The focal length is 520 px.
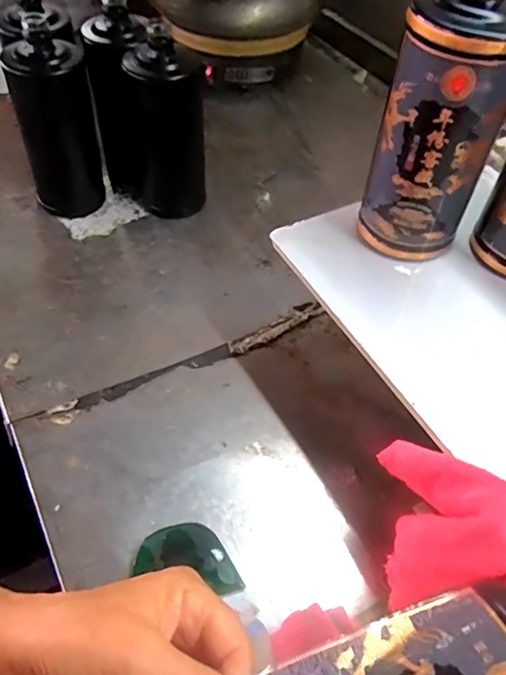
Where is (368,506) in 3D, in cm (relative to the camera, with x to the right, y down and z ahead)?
(9.3, 13.6, 41.0)

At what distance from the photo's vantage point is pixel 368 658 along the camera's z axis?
229 mm

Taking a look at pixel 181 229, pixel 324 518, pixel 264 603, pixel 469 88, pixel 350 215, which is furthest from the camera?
pixel 181 229

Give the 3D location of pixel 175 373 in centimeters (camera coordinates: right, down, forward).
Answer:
(-7.4, 3.5, 49.2)

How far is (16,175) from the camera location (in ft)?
2.127

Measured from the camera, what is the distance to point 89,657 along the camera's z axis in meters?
0.193

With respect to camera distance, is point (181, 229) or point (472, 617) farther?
point (181, 229)

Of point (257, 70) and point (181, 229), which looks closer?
point (181, 229)

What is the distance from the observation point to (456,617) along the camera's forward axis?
0.766 ft

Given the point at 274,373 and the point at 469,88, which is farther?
the point at 274,373

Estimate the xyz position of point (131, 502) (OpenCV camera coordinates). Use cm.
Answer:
(-9.6, 13.0, 39.8)

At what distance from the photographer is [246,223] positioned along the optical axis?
631 millimetres

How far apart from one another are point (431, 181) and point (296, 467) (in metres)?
0.243

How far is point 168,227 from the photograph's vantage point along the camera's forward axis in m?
0.619

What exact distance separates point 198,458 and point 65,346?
180 millimetres

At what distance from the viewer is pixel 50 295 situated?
0.537 meters

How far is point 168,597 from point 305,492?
0.676 feet

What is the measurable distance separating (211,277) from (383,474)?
0.920ft

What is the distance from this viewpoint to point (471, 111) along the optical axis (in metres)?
0.335

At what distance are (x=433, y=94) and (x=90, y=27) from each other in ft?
1.317

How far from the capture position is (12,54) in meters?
0.514

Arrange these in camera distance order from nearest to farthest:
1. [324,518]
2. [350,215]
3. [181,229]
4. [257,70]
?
[324,518]
[350,215]
[181,229]
[257,70]

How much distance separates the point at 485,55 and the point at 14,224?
50.4 cm
